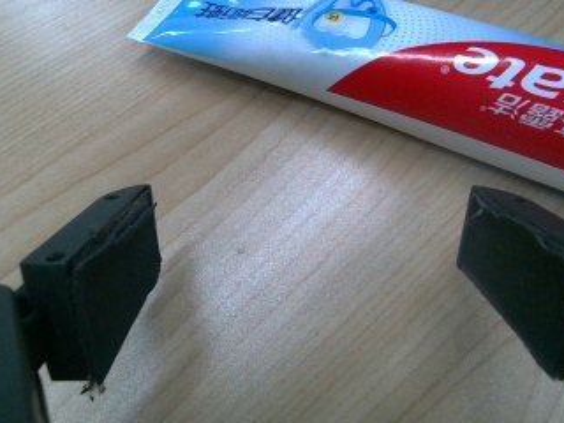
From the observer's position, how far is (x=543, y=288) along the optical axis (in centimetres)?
7.1

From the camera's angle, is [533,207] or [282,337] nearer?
[533,207]

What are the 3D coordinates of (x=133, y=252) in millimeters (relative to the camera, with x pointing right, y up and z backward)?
(-33, -9, -85)

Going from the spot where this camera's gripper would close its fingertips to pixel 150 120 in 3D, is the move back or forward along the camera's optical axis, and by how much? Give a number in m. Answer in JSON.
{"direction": "forward", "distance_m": 0.025}

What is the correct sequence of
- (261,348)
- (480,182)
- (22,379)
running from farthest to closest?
(480,182) > (261,348) > (22,379)

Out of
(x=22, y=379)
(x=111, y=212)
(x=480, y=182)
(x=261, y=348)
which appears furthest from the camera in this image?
(x=480, y=182)

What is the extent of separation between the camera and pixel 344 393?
0.330 ft

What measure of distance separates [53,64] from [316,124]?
0.104m

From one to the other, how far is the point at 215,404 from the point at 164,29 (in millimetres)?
125

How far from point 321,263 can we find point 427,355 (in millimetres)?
38

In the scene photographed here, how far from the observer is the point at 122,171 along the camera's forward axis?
0.128 meters

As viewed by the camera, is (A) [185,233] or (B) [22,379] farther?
(A) [185,233]

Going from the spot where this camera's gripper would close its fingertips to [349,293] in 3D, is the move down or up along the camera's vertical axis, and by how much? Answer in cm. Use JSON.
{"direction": "down", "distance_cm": 2.2}

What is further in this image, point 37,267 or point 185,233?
point 185,233

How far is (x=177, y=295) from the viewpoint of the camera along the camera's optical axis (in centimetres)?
11.1

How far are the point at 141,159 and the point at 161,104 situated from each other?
0.023m

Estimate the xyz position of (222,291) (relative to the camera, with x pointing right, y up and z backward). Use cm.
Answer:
(-1.7, -2.3, -11.2)

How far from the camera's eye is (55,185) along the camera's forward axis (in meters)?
0.125

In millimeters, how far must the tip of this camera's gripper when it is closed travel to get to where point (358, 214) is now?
17

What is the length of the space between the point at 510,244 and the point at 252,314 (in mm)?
67

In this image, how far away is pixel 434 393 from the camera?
0.330 ft

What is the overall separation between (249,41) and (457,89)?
0.066m

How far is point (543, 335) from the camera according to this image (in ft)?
0.238

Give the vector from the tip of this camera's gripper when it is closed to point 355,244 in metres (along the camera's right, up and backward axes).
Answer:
(0.012, -0.008, -0.006)

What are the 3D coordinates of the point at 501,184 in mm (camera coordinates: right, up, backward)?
(73, 9, -126)

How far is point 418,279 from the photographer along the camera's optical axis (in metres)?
0.113

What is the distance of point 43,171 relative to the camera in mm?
128
